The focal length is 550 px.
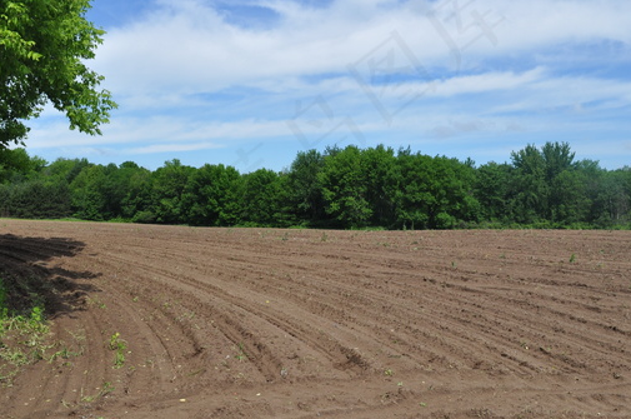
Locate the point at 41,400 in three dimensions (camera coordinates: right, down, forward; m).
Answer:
(-2.98, 2.10, 6.08)

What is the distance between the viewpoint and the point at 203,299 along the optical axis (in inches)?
421

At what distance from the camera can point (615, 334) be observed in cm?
802

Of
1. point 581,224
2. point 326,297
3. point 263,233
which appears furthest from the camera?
point 581,224

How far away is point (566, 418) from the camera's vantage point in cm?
533

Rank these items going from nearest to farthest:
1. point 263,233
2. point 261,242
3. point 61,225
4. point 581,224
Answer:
point 261,242 < point 263,233 < point 61,225 < point 581,224

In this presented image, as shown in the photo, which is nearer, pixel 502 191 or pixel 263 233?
pixel 263 233

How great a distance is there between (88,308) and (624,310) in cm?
963

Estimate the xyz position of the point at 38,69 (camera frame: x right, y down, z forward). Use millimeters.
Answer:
(-4488, -2257, 9381)

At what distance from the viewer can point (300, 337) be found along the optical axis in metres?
8.28

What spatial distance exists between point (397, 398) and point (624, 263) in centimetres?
1093

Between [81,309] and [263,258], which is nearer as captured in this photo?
[81,309]

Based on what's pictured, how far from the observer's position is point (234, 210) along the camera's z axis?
56.1 meters

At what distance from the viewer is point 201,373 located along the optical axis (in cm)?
682

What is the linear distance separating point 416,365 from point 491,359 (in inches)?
42.6

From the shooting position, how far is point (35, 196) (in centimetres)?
6470

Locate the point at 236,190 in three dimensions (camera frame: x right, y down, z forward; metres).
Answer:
(-7.98, -1.86, 56.84)

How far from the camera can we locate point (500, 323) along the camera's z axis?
875 centimetres

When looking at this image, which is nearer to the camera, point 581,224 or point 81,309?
point 81,309

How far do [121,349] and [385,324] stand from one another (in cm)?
402

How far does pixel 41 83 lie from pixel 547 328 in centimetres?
984

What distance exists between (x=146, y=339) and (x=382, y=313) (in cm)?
393

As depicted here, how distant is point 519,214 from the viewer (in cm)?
5258
